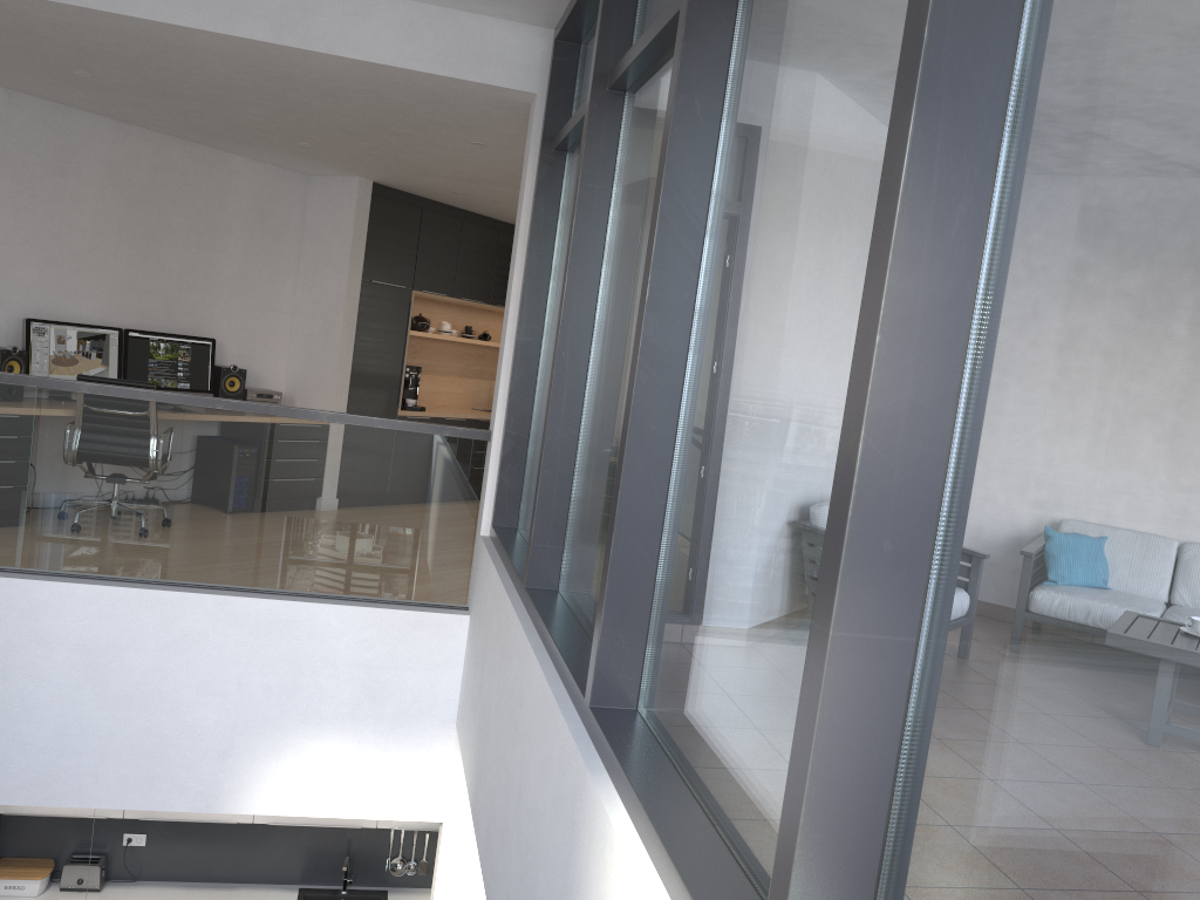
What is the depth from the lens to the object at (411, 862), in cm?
756.1
